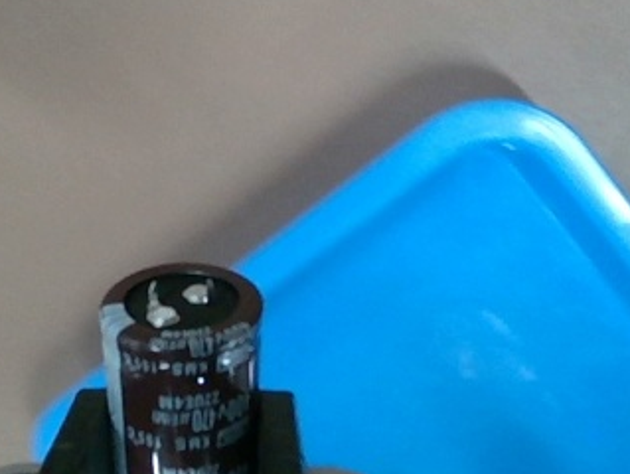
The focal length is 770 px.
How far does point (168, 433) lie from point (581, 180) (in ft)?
0.603

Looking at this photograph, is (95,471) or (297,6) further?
(297,6)

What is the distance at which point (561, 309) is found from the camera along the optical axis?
0.323 meters

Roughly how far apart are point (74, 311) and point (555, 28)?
0.228 metres

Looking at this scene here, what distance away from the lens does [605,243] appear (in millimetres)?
287

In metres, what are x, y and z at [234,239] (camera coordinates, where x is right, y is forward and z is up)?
(-0.034, 0.318, -0.001)

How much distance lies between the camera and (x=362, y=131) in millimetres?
299

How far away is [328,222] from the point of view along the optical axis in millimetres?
280

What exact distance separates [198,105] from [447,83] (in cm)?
9.6

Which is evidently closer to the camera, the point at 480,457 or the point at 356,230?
the point at 356,230

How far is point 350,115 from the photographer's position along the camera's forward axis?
297mm

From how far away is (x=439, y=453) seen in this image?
0.351 meters

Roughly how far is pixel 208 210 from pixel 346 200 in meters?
0.066

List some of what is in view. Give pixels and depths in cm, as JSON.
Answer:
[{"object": "dark brown electrolytic capacitor", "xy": [180, 403], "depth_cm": 13.5}]

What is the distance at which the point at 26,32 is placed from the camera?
0.939ft

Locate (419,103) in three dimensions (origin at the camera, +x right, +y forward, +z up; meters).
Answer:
(0.039, 0.295, 0.051)

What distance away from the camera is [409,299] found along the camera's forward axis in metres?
0.323

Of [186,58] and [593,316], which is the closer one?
[186,58]
